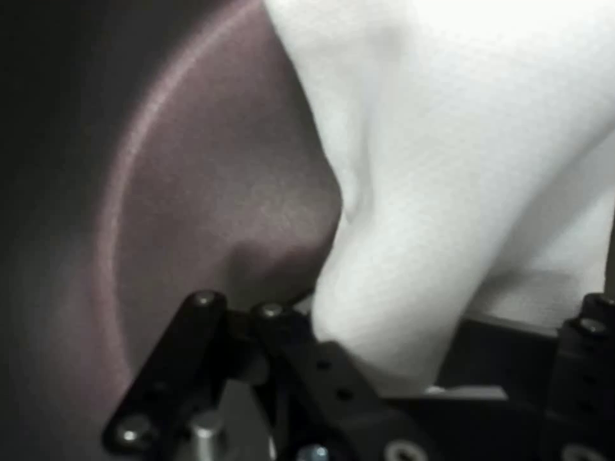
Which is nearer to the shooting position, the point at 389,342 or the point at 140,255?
the point at 389,342

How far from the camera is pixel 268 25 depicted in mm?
160

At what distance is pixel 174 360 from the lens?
10.4cm

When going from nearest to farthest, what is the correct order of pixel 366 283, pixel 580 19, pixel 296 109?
pixel 580 19 < pixel 366 283 < pixel 296 109

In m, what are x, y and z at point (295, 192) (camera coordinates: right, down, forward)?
(-0.004, -0.014, 0.169)

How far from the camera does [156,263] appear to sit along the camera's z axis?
176mm

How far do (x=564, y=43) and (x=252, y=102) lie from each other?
0.10 metres

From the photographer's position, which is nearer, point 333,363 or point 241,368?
point 333,363

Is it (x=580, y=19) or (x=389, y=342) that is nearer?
(x=580, y=19)

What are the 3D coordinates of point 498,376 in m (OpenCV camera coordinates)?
(0.048, 0.037, 0.123)

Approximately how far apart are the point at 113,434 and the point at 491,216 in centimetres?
8.7

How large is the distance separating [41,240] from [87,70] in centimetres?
6.2

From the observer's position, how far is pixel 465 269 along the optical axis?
10.9 cm

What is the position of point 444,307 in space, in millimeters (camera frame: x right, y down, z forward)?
(32, 18, 112)

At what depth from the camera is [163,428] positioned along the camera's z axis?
85 millimetres

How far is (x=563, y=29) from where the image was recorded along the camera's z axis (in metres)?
0.09

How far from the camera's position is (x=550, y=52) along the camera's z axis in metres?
0.09

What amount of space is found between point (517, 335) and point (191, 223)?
0.11m

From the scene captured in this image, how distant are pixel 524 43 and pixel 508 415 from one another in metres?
0.07

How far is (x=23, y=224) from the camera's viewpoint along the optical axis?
0.16 m

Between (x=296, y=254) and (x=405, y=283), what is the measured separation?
69 millimetres

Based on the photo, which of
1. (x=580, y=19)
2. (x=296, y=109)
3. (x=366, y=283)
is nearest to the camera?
(x=580, y=19)

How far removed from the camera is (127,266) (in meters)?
0.18
